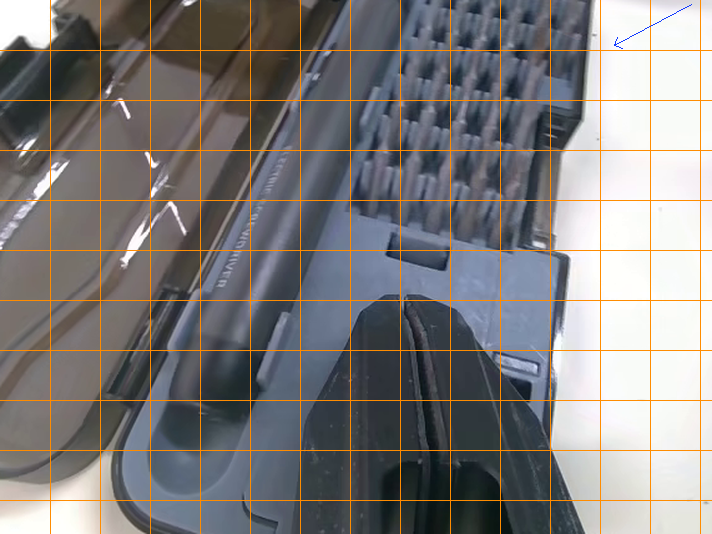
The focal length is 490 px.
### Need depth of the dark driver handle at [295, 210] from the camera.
108 mm

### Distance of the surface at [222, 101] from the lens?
149 mm

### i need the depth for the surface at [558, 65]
145 mm

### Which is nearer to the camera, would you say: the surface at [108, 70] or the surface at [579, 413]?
the surface at [579, 413]

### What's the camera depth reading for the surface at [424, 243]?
118 mm

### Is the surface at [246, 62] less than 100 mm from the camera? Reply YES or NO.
NO

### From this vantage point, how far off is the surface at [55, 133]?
140 mm

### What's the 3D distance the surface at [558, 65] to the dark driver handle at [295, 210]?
95 mm

